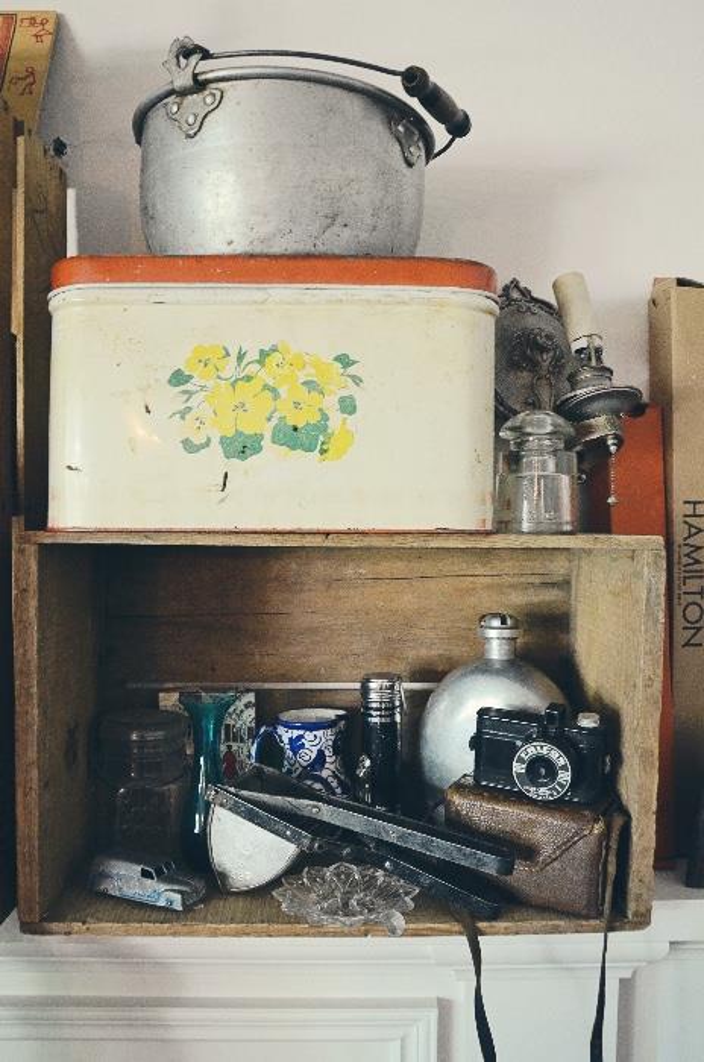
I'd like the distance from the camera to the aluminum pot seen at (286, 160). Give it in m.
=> 1.004 m
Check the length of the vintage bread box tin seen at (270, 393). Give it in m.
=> 0.320 m
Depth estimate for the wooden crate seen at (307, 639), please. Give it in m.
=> 1.212 m
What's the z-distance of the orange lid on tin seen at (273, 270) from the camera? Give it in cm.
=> 100.8 cm
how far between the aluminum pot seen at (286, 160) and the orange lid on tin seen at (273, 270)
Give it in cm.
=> 8.0 cm
